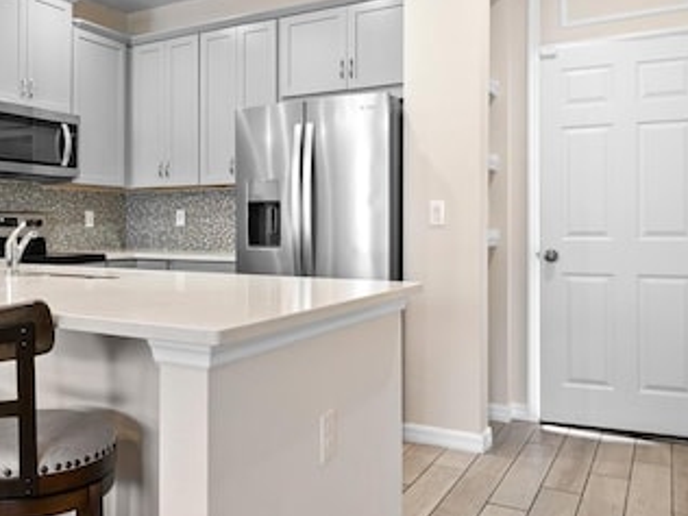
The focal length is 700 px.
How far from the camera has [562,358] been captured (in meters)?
4.12

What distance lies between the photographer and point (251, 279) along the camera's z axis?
2.29 metres

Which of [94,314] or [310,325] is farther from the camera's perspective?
[310,325]

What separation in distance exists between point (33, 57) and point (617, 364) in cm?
374

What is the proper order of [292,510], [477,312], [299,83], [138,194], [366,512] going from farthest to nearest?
1. [138,194]
2. [299,83]
3. [477,312]
4. [366,512]
5. [292,510]

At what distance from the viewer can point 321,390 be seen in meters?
1.77

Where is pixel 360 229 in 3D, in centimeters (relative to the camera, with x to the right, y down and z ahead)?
(6, -15, 365)

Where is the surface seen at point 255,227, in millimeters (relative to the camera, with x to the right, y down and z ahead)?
(-513, -174, 3949)

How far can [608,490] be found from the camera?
3.13 meters

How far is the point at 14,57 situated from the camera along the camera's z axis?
12.6ft

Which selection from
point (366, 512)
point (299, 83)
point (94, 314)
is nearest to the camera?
point (94, 314)

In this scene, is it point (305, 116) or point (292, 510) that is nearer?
point (292, 510)

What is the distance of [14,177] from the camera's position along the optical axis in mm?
3933

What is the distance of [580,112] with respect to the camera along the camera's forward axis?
404 centimetres

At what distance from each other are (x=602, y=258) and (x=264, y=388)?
2.94 metres

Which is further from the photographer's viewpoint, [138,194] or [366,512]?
[138,194]

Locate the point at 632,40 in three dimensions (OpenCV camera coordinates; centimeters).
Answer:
(144, -113, 394)

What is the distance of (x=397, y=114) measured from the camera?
12.1 ft

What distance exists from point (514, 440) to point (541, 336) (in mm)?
653

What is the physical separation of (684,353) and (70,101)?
3.79 m

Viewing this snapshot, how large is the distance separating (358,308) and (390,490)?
2.49 ft

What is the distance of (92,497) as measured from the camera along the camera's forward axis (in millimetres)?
1405

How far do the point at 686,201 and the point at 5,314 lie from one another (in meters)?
3.53
